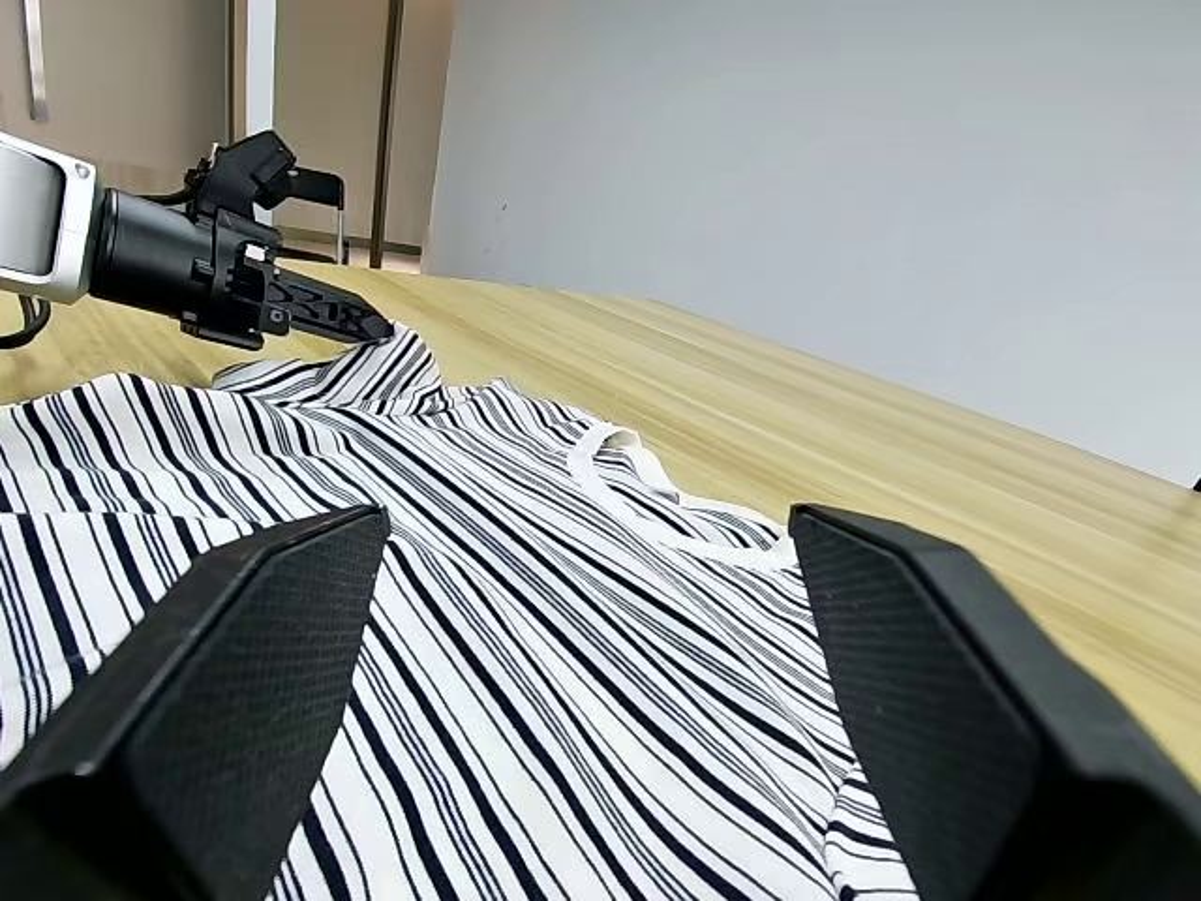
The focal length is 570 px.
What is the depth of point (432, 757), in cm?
15.9
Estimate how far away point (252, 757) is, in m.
0.065
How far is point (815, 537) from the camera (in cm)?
9.3
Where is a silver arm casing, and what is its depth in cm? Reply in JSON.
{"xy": [51, 192], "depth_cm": 22.7}
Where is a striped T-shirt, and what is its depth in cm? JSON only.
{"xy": [593, 714], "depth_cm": 18.0}
